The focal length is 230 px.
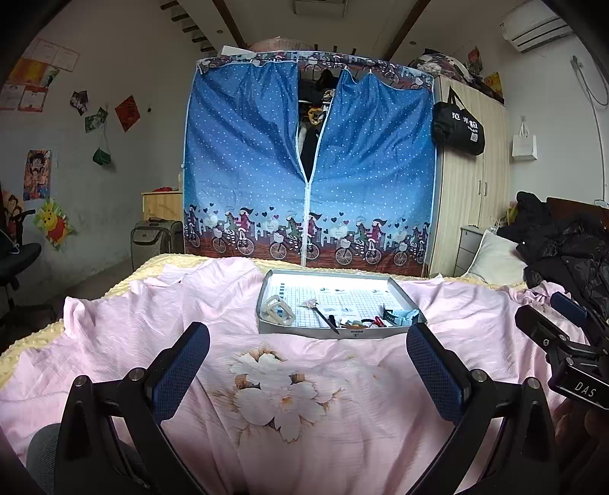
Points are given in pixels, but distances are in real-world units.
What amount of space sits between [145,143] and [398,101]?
258.9 centimetres

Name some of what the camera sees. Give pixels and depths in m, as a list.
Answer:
- pink floral bedsheet (304, 399): 0.231 m
- shallow grey tray (400, 293): 0.578 m

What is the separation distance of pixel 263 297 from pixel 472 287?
0.692 metres

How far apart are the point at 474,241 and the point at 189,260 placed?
1515 mm

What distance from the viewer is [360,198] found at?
121.8cm

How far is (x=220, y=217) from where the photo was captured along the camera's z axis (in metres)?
1.272

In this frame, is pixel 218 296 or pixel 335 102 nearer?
pixel 218 296

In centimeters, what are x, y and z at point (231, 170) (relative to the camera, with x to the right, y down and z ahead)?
(-41.8, -48.7, 120.4)

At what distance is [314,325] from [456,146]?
4.466 ft

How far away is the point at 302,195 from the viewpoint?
4.017ft

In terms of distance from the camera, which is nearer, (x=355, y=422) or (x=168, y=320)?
(x=355, y=422)

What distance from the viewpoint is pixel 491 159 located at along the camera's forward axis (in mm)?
1162

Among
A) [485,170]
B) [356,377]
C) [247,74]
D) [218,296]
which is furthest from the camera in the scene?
[485,170]

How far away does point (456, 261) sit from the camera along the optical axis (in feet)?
4.511

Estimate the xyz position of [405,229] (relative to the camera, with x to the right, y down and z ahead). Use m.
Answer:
(0.580, -0.162, 1.272)

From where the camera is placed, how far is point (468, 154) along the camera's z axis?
1175mm

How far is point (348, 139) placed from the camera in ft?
3.834

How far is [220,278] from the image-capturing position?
1.791 feet
